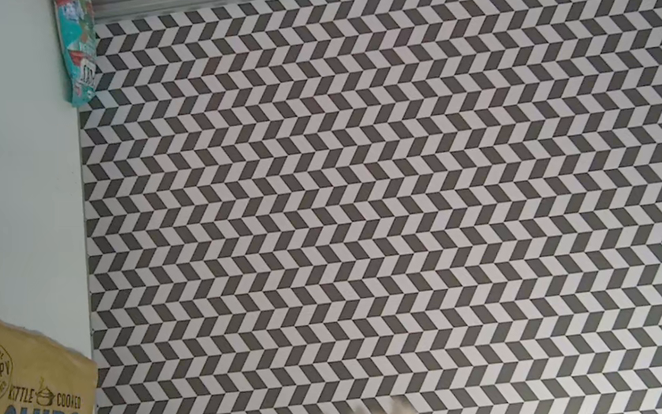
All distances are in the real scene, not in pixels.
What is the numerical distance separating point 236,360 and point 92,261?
0.250m

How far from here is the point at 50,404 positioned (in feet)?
1.724

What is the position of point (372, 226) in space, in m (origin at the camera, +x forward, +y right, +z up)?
(0.755, 0.057, -0.028)

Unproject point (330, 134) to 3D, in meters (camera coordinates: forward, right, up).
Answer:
(0.768, -0.001, 0.095)

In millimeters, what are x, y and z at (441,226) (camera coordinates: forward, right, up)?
(755, 153, -27)

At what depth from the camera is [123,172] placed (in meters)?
0.763

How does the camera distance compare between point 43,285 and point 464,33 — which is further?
point 464,33

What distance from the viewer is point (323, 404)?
2.387 feet

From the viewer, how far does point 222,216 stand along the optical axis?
2.482 feet

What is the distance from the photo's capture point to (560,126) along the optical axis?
0.769 meters

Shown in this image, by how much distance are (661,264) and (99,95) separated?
0.823 metres

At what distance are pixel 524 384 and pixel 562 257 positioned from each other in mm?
169

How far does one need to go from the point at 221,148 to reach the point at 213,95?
3.01 inches

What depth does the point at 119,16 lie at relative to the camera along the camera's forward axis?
2.556 feet

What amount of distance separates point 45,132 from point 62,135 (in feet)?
0.166

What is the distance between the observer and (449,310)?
0.743m

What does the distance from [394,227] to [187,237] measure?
0.296 metres

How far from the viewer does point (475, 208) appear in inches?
29.82

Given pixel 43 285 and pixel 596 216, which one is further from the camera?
pixel 596 216

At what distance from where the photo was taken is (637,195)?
760 millimetres
